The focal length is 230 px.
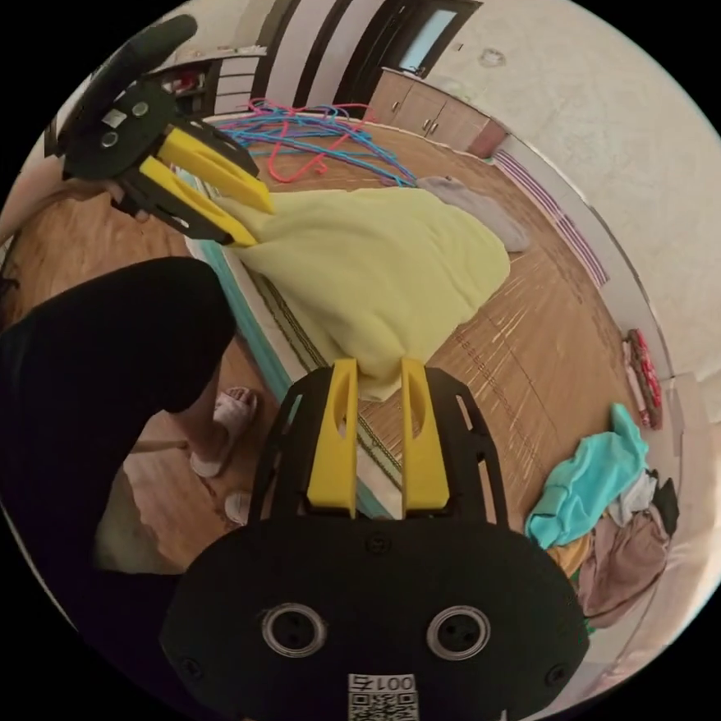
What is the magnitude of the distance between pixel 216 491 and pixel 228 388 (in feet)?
1.12

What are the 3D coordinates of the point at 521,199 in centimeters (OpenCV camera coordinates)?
(106.4, -109.2, 108.9)

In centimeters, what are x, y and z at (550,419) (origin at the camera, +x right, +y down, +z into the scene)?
(36.0, 11.1, 33.7)

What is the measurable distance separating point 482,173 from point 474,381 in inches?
56.08

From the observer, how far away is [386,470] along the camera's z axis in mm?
202

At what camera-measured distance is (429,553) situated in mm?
40

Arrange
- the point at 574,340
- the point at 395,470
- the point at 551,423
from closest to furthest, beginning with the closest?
1. the point at 395,470
2. the point at 551,423
3. the point at 574,340

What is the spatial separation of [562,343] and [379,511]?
2.102ft

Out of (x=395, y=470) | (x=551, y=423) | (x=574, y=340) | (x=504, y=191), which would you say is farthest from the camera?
(x=504, y=191)

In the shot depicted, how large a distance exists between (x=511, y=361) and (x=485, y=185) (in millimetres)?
1069

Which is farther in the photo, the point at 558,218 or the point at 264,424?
the point at 558,218

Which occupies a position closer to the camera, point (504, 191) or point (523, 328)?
point (523, 328)

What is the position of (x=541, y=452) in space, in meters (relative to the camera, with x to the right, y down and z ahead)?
(0.303, 0.156, 0.295)

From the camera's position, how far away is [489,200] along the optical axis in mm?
552

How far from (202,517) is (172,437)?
0.897 feet

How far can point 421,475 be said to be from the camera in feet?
0.21

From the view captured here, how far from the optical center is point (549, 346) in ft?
1.43

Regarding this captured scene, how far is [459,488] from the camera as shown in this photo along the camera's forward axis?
5.9 cm

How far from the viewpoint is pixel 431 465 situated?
0.218 feet

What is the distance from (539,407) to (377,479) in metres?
0.33

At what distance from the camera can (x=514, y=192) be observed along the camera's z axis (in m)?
1.09

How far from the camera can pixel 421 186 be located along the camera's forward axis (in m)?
0.44
